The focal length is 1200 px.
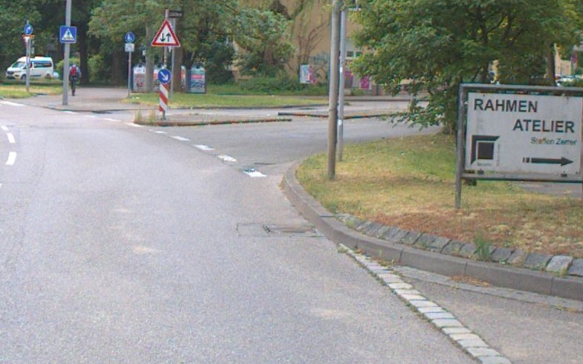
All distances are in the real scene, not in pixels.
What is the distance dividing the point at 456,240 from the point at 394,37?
5.84 metres

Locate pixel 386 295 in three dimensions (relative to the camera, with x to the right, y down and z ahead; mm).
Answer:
(651, 748, 8602)

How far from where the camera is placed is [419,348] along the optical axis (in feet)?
23.1

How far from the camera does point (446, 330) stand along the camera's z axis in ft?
24.5

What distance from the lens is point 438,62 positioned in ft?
47.8

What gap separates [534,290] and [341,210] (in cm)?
398

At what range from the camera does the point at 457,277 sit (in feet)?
30.1

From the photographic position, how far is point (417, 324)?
7.67 metres

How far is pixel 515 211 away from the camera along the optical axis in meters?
11.2

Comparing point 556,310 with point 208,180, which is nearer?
point 556,310

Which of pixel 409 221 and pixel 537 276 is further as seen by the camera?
pixel 409 221

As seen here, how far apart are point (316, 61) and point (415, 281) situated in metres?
67.6

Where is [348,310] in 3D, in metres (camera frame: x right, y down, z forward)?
(0.37, 0.80, 8.09)

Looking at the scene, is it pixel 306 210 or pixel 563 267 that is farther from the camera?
pixel 306 210

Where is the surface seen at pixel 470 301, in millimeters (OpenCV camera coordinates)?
(1182, 756, 8299)

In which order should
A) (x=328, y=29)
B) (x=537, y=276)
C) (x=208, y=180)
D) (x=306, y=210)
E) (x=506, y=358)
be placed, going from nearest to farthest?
(x=506, y=358) → (x=537, y=276) → (x=306, y=210) → (x=208, y=180) → (x=328, y=29)

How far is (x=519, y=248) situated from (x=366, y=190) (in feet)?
16.6

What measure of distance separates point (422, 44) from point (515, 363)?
824 cm

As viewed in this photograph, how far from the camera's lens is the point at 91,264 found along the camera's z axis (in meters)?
9.51

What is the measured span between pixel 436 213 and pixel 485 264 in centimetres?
210

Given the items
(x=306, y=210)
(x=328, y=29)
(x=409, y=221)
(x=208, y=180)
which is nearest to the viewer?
(x=409, y=221)

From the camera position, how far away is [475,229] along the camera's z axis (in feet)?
32.4

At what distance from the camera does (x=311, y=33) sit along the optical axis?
76.0 meters
